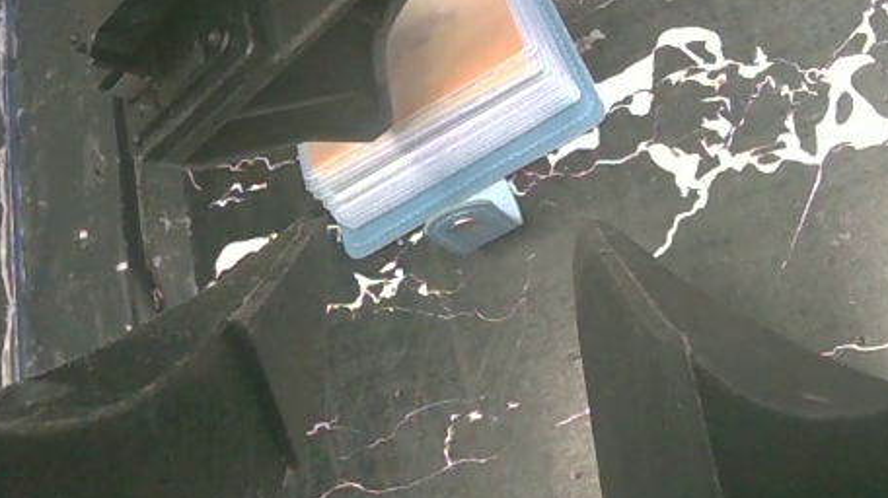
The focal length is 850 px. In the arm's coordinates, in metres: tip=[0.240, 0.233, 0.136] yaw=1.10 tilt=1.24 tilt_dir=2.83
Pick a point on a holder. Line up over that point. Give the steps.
Holder: at (446, 238)
Spot straight below the gripper: (622, 309)
Gap right in the image ≈ -0.057 m
Gap up in the image ≈ 0.027 m
Image right, in the arm's axes = (cos(yaw), sin(yaw)) = (cos(1.10), sin(1.10)) = (0.454, 0.891)
Image up, in the arm's axes = (-sin(yaw), cos(yaw)) = (-0.891, 0.454)
Move = gap right × image right + gap up × image up = -0.057 × (0.454, 0.891) + 0.027 × (-0.891, 0.454) = (-0.050, -0.039) m
New position = tip + move = (0.240, 0.233) + (-0.050, -0.039) = (0.190, 0.194) m
Length of the move = √((-0.050)² + (-0.039)²) = 0.063 m
Already lined up (within 0.02 m)? 0.063 ≥ 0.02, so no
